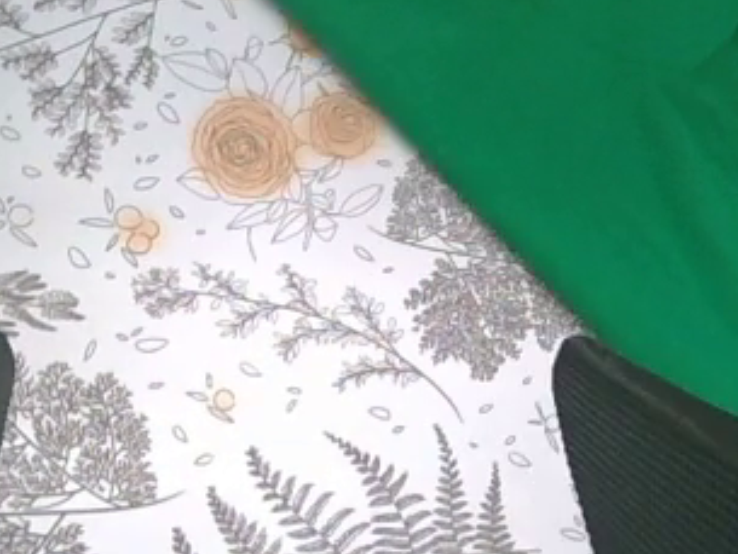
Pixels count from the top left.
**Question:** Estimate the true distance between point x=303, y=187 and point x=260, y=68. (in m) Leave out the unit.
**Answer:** 0.048

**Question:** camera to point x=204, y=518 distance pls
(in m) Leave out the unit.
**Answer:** 0.321

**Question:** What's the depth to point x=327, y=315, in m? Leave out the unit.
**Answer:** 0.350

